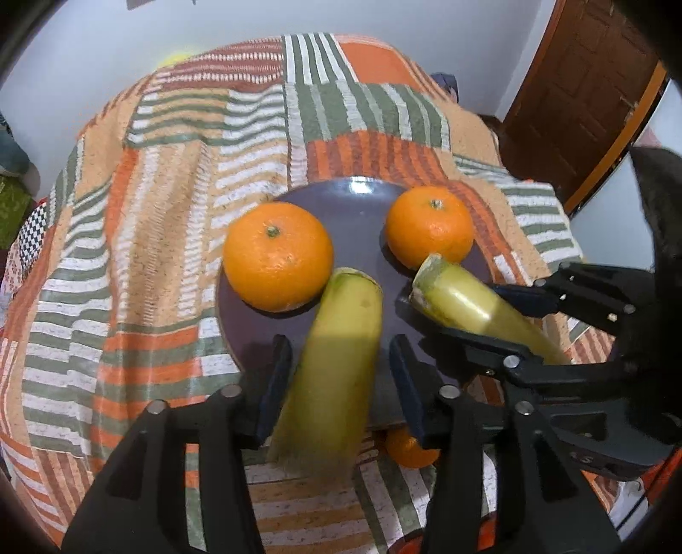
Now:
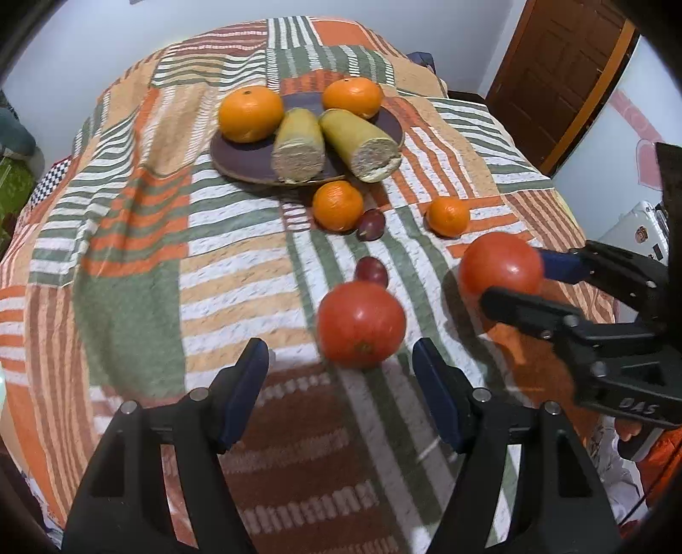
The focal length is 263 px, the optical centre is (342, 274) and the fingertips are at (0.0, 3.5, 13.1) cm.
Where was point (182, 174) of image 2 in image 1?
[182, 342]
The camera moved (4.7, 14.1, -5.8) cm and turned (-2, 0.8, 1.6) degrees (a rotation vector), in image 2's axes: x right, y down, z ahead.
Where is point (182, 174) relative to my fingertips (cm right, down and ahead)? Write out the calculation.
Match in image 1: (182, 342)
Lens distortion: too large to triangulate
Depth by eye ~ 20.6 cm
Right of the camera ~ -15.5 cm
Down from the camera ~ -9.7 cm
From the fingertips = (right, down, depth) - fingertips = (-15.5, -9.7, 20.6) - (0.0, 3.5, 13.1) = (-15.5, -13.2, 7.5) cm
Between the fingers? no
